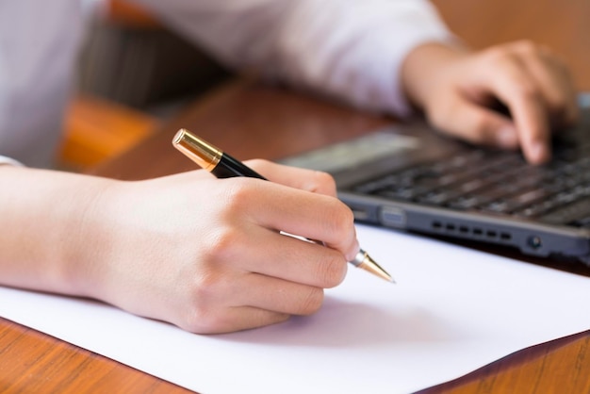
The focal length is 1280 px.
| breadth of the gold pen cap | 0.5 inches |
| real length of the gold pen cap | 1.0 inches |
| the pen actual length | 5.2 inches |
